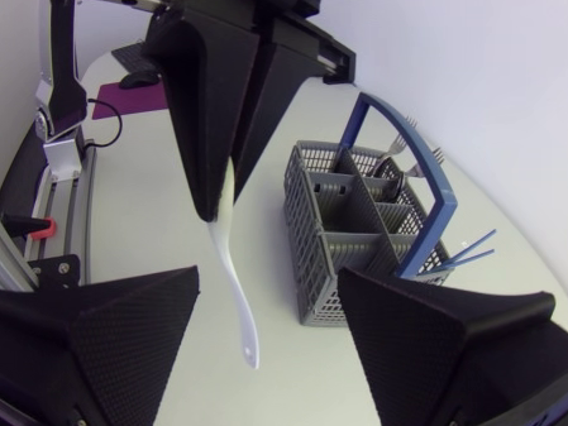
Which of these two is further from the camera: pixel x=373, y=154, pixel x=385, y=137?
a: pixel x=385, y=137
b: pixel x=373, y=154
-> a
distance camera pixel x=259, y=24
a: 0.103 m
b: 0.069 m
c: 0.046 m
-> a
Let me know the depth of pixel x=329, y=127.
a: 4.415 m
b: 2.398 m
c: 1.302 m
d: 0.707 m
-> d
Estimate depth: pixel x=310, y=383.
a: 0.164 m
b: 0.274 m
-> b
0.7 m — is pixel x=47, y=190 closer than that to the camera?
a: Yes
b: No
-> a
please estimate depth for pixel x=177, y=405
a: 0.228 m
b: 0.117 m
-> a
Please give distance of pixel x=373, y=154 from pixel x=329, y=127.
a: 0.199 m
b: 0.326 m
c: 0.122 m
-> b
